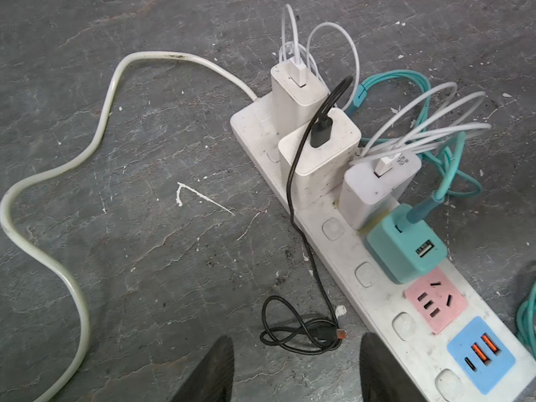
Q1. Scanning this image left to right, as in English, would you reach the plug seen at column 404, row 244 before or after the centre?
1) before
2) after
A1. 2

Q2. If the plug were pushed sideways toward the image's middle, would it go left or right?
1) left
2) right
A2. 1

